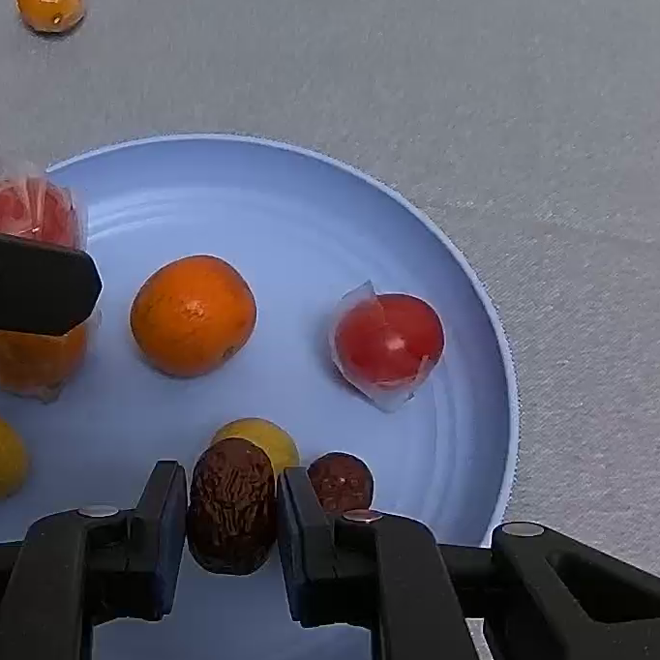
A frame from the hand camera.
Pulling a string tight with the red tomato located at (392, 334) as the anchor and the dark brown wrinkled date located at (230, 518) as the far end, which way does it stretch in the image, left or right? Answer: left
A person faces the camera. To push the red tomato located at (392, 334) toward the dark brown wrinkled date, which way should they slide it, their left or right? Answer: right
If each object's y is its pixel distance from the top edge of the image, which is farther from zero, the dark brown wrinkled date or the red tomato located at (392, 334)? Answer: the dark brown wrinkled date
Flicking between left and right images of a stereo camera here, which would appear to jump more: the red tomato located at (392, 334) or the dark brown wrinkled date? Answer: the dark brown wrinkled date
